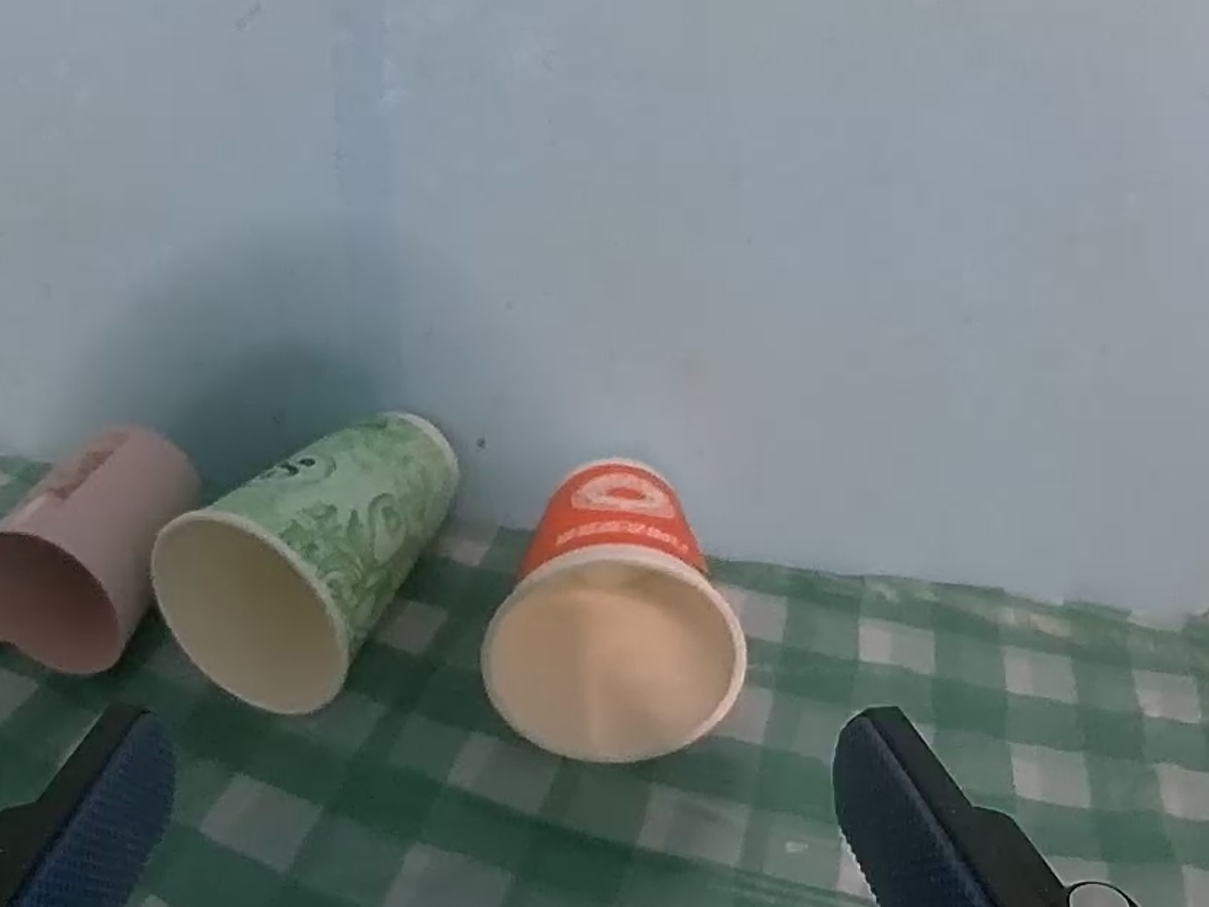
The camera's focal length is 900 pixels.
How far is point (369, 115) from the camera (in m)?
0.338
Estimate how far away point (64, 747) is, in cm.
30.8
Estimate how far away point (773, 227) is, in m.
0.322
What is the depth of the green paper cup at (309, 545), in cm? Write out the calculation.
Actual size: about 7.0 cm
Edges: (227, 495), (391, 595)
Size in the image = sqrt((391 - 227)^2 + (595 - 495)^2) = 192 px
Depth = focal length * actual size / size in the image = 900 * 7.0 / 192 = 32.8 cm
